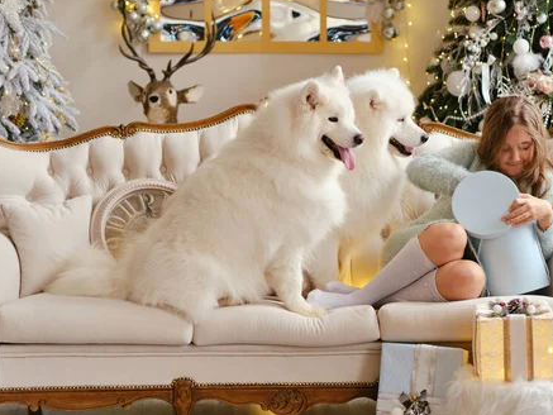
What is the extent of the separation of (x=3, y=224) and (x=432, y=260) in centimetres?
146

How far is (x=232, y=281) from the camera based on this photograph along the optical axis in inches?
115

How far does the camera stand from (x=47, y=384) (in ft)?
9.42

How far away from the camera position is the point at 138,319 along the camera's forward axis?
2828 mm

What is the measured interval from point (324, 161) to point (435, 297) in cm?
54

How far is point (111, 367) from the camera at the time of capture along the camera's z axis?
2.87m

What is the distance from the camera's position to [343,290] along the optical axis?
10.4ft

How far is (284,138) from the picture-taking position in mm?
2877

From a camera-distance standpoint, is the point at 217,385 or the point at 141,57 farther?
the point at 141,57

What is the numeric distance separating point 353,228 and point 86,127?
107 inches

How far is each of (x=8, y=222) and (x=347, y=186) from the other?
1.13 m

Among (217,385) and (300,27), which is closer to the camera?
(217,385)

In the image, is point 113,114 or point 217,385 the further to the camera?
point 113,114

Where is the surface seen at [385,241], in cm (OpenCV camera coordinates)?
(39, 12, 339)

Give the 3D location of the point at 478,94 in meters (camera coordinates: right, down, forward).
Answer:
(0.97, -0.54, 4.54)

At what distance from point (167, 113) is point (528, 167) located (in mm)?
2338

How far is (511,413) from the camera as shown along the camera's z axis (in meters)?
2.57

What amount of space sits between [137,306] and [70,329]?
0.67ft

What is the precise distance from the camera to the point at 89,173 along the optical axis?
352cm

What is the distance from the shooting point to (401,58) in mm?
5524

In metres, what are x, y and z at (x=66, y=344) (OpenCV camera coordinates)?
(-0.62, 0.41, 2.85)
